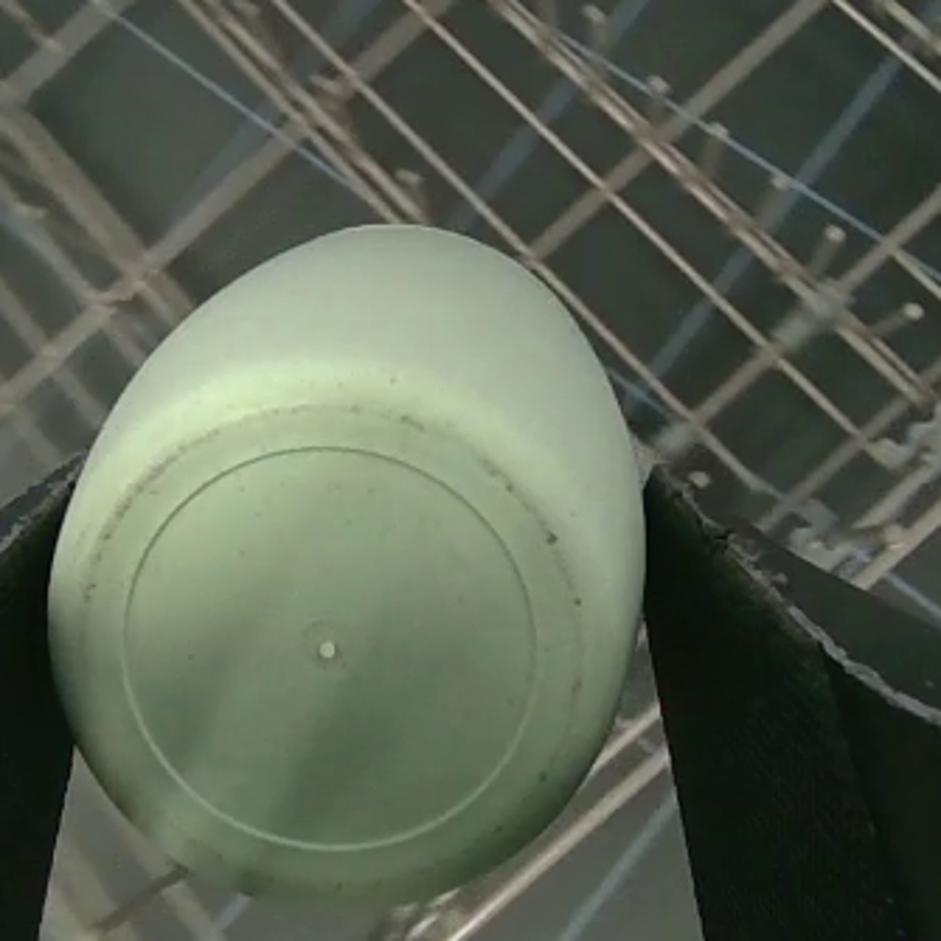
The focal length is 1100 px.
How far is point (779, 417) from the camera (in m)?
0.434
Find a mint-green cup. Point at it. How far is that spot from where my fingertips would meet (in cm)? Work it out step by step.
Where the fingertips would meet: pixel (373, 491), depth ≈ 14.9 cm
Mint-green cup: pixel (349, 560), depth ≈ 10.7 cm
Forward = object depth - fingertip depth = 10.7 - 14.9 = -4.2 cm
Right of the fingertips ≈ -0.2 cm
Down from the fingertips ≈ 0.2 cm
Distance = √(forward² + right² + down²) = √((-4.2)² + (-0.2)² + 0.2²) = 4.2 cm
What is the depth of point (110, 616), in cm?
10.9
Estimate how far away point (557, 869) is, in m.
0.420
